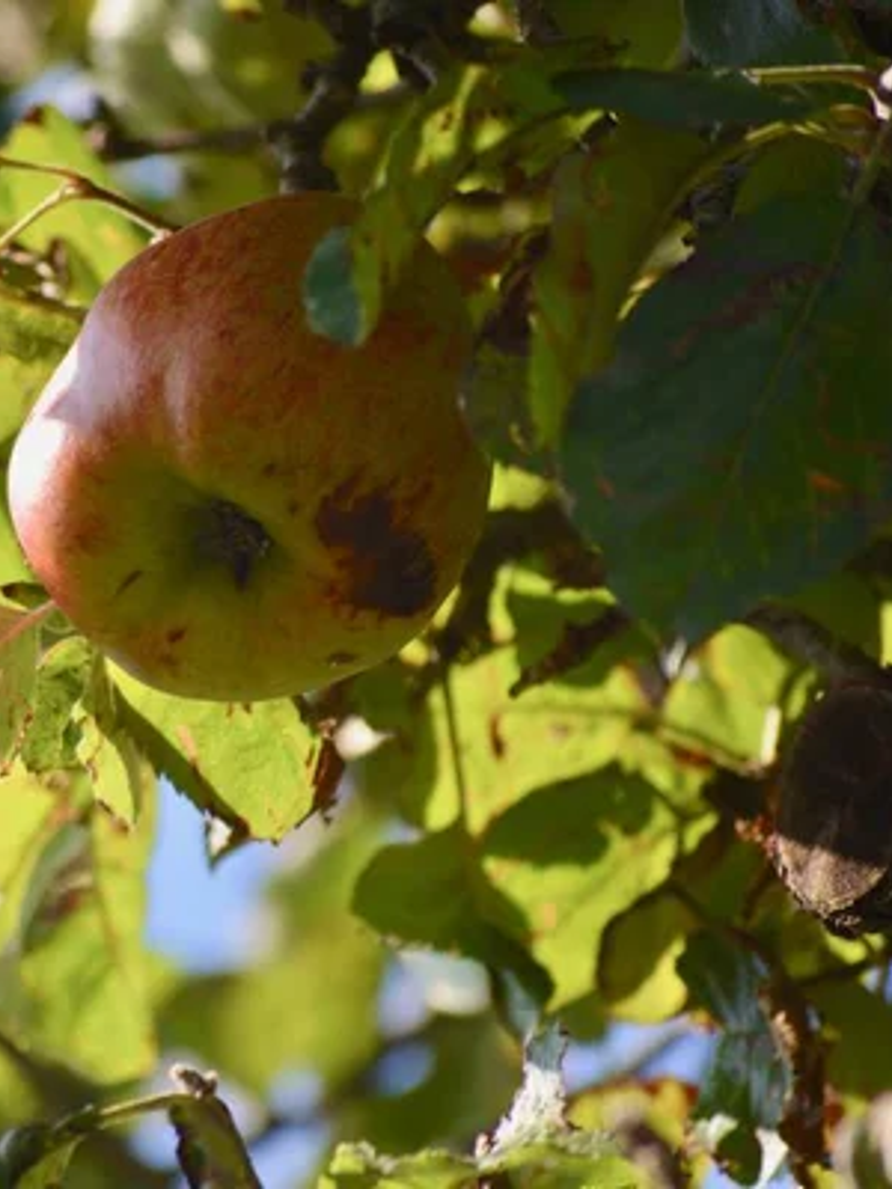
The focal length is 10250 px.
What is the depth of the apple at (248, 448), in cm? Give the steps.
Opposite edges: (248, 205), (248, 704)
Physical size ≈ 7.2 cm
Size in pixels = 704 - 205 = 499 px
Distance = focal length * physical size / size in pixels = 10250 * 7.2 / 499 = 147.9 cm
